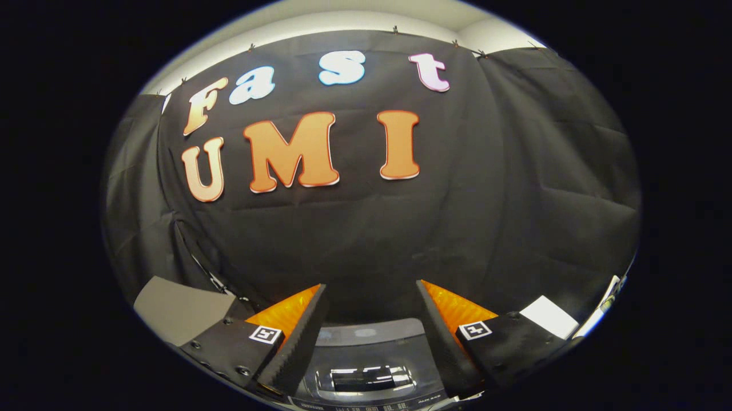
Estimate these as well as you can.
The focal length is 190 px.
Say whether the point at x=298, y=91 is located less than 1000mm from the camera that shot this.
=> yes
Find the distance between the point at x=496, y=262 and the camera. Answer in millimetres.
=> 830mm
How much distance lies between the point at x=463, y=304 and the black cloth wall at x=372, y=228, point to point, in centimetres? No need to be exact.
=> 66cm
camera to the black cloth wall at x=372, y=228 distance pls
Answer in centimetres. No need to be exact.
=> 75cm
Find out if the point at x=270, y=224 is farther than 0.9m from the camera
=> no
